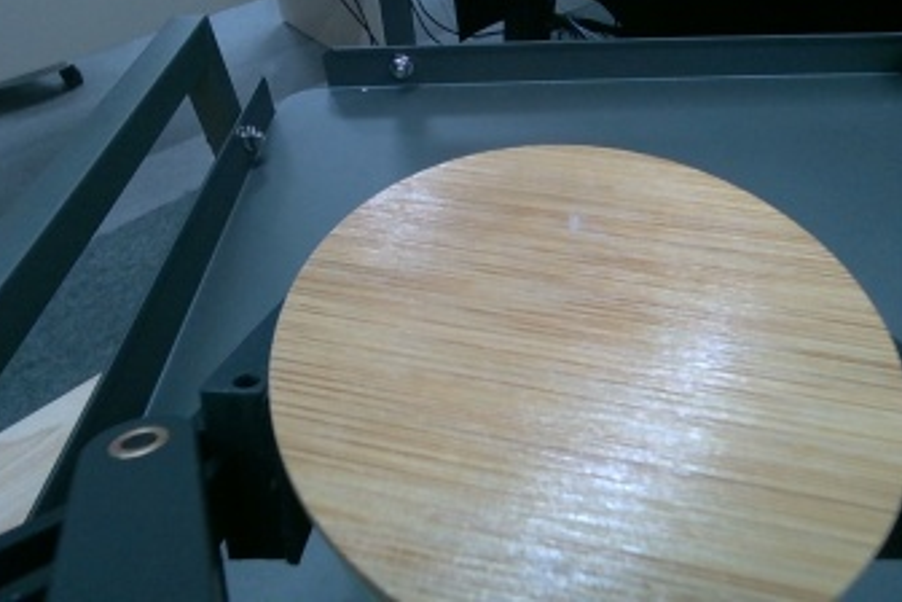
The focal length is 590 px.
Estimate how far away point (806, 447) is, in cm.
6.0
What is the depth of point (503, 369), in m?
0.067
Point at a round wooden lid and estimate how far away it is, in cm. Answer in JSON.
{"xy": [591, 399], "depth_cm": 6.5}
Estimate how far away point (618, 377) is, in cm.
6.6
